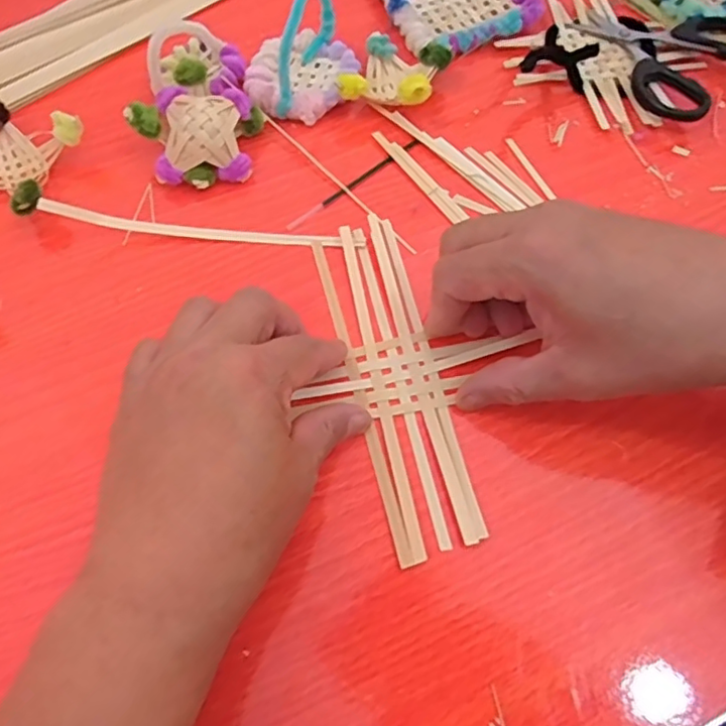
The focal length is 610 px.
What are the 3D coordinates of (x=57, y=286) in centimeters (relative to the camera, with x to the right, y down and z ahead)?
(-16.1, -4.0, 30.9)

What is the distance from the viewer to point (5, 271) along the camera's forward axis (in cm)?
32.1

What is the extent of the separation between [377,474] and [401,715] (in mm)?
90

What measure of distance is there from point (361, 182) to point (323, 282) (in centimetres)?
7.1

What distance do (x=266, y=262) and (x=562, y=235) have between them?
0.503 ft

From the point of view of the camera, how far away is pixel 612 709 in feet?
0.787

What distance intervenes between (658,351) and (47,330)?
0.274m

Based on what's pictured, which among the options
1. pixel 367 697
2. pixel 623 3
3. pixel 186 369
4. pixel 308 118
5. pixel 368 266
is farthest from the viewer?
pixel 623 3

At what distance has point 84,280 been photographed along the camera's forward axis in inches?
12.22

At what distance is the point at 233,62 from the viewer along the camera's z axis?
1.195 feet

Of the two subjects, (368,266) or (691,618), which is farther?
(368,266)

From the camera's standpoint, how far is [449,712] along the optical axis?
23.7cm

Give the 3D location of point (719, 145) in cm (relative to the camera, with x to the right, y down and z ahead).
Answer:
(20.2, -12.4, 35.3)

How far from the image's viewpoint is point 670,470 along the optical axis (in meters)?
0.279

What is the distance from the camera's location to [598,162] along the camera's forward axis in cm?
35.0

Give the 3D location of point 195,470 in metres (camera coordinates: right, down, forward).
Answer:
(-0.054, 0.034, 0.194)

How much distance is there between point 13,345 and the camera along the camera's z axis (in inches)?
11.60

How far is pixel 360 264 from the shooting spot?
316 mm

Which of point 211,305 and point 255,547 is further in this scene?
point 211,305

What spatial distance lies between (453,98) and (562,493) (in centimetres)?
24.6

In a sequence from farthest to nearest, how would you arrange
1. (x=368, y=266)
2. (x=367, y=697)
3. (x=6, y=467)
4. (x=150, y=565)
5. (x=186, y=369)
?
(x=368, y=266) → (x=6, y=467) → (x=367, y=697) → (x=186, y=369) → (x=150, y=565)

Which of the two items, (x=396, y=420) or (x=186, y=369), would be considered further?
(x=396, y=420)

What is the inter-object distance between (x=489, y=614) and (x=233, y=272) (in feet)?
0.655
